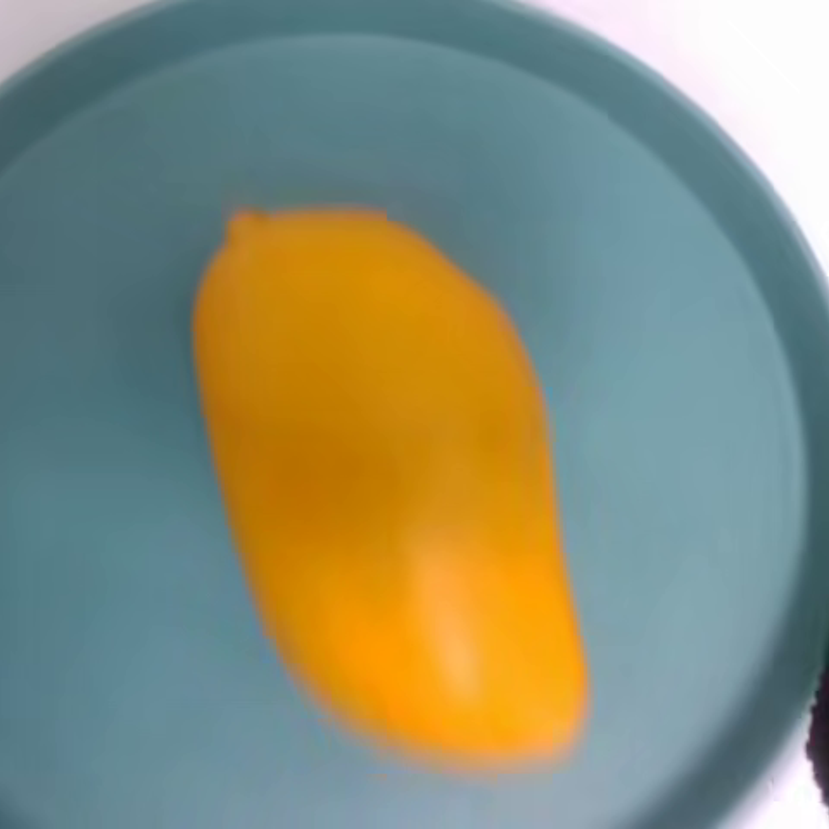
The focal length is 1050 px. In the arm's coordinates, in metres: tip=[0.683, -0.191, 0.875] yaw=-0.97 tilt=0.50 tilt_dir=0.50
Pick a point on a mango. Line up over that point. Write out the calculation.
Mango: pixel (384, 479)
Spot straight below the gripper: (370, 623)
Error right in the image ~ 0.003 m
Error up in the image ~ 0.025 m
Image right, in the arm's axes = (cos(yaw), sin(yaw)) = (cos(-0.97), sin(-0.97)) = (0.565, -0.825)
Image up, in the arm's axes = (-sin(yaw), cos(yaw)) = (0.825, 0.565)
Move = error right * image right + error up * image up = 0.003 * (0.565, -0.825) + 0.025 * (0.825, 0.565) = (0.022, 0.012) m
New position = tip + move = (0.683, -0.191) + (0.022, 0.012) = (0.705, -0.179) m
Distance to move = sqrt(0.022**2 + 0.012**2) = 0.025 m
Already lined up (within 0.02 m)? 0.025 >= 0.02, so no
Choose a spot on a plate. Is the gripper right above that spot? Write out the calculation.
Plate: pixel (698, 346)
Spot straight below the gripper: (370, 623)
Error right in the image ~ 0.080 m
Error up in the image ~ 0.059 m
Image right, in the arm's axes = (cos(yaw), sin(yaw)) = (cos(-0.97), sin(-0.97)) = (0.565, -0.825)
Image up, in the arm's axes = (-sin(yaw), cos(yaw)) = (0.825, 0.565)
Move = error right * image right + error up * image up = 0.080 * (0.565, -0.825) + 0.059 * (0.825, 0.565) = (0.094, -0.033) m
New position = tip + move = (0.683, -0.191) + (0.094, -0.033) = (0.777, -0.224) m
Distance to move = sqrt(0.094**2 + (-0.033)**2) = 0.100 m
Lined up (within 0.02 m)? 0.100 >= 0.02, so no
